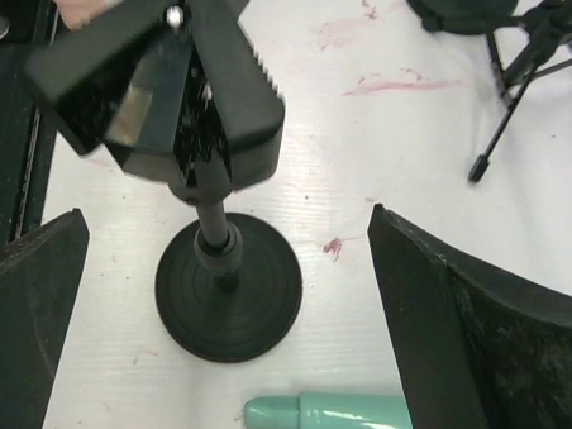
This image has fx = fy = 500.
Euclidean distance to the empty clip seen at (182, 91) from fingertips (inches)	2.5
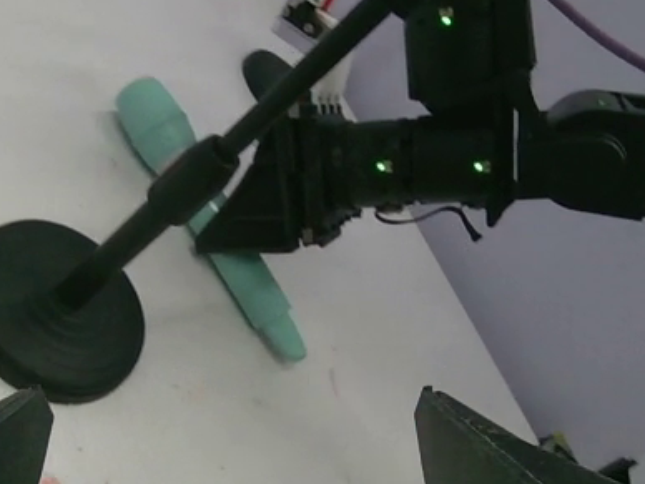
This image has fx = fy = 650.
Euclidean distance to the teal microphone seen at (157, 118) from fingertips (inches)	14.2
